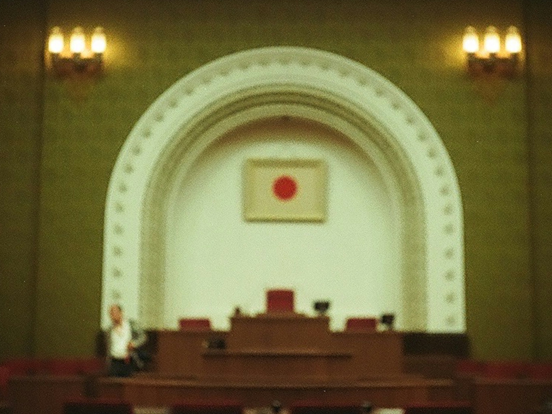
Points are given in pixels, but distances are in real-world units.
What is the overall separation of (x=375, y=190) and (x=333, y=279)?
5.18 ft

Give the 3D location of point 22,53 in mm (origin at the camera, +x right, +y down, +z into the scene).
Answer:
(-3875, -2352, 13391)

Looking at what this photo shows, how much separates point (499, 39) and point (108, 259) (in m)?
6.66

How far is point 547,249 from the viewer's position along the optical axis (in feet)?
42.5

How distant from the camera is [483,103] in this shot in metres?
13.1

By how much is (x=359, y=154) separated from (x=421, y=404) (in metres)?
8.26

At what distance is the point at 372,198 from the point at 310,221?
1059 mm

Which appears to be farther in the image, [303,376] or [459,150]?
[459,150]

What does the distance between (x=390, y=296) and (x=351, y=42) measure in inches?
156

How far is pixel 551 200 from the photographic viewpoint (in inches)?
512

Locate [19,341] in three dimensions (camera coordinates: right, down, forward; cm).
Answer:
(-375, 197, 1287)

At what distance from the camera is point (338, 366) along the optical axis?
9902 millimetres

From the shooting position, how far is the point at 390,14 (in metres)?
13.3

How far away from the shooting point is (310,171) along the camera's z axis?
13910 mm

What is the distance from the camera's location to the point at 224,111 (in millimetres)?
13372

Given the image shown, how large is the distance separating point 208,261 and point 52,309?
251 cm

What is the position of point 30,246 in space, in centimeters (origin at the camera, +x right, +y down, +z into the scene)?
(-365, 59, 1306)

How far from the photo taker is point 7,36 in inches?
529

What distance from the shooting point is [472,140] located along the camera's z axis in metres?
13.0

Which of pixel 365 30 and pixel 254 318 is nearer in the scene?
pixel 254 318
